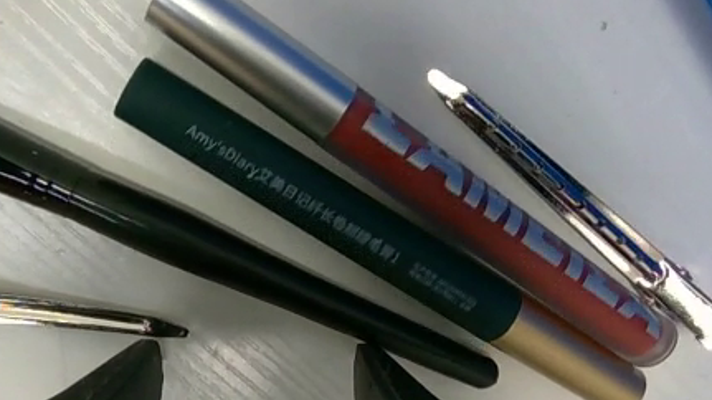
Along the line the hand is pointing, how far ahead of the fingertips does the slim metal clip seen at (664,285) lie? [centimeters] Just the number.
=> 1.3
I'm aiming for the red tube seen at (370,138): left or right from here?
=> right
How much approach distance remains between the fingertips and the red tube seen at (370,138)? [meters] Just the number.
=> 0.017
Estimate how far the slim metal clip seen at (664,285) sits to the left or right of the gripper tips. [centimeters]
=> 9.5 right
